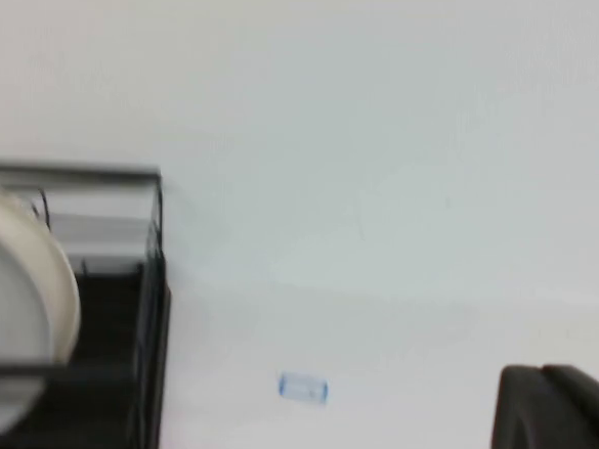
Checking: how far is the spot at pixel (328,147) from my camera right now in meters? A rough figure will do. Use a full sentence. The photo places the spot at pixel (328,147) at a depth of 0.52 m.
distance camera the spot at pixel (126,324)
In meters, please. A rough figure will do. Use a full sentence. The spot at pixel (126,324) sits 0.48 m from the camera.
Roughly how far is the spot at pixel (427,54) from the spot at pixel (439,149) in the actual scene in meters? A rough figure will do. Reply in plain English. Straight-line distance, the spot at pixel (427,54) to the spot at pixel (439,149): 0.08 m.
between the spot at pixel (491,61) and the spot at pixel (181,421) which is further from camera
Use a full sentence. In terms of distance to the camera, between the spot at pixel (491,61) and the spot at pixel (181,421) the larger belongs to the spot at pixel (491,61).
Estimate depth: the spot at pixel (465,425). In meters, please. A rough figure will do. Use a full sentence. The distance between the camera and the spot at pixel (465,425) comes out to 0.46 m.
